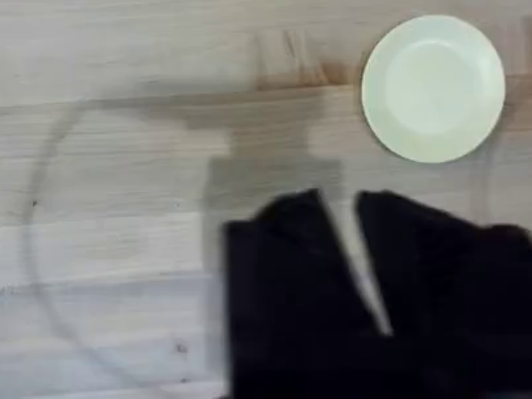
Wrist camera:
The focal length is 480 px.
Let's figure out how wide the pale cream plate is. I'd estimate 11.4 cm.
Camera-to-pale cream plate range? That's 38.2 cm.
